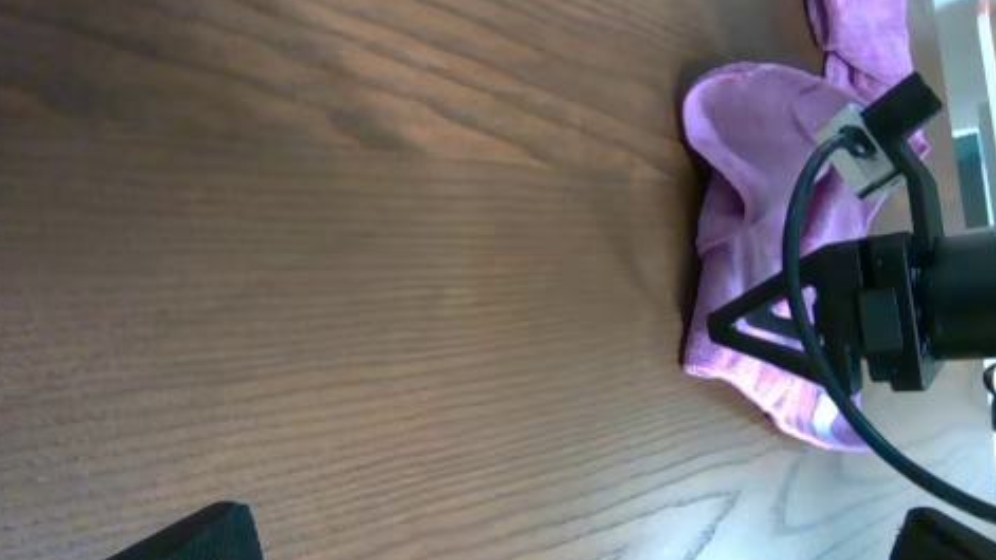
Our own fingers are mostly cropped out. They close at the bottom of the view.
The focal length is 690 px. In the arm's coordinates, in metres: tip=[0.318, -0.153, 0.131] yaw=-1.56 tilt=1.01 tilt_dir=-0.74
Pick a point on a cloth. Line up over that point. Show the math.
Cloth: at (758, 108)
Spot straight below the gripper: (187, 486)
Error right in the image ≈ 0.267 m
Error up in the image ≈ 0.203 m
Image right, in the arm's axes = (cos(yaw), sin(yaw)) = (cos(-1.56), sin(-1.56)) = (0.011, -1.000)
Image up, in the arm's axes = (-sin(yaw), cos(yaw)) = (1.000, 0.011)
Move = error right × image right + error up × image up = 0.267 × (0.011, -1.000) + 0.203 × (1.000, 0.011) = (0.206, -0.265) m
Goal = tip + move = (0.318, -0.153) + (0.206, -0.265) = (0.524, -0.418) m
Distance to move = √(0.206² + (-0.265)²) = 0.336 m
Lined up to begin with (within 0.02 m)? 0.336 ≥ 0.02, so no
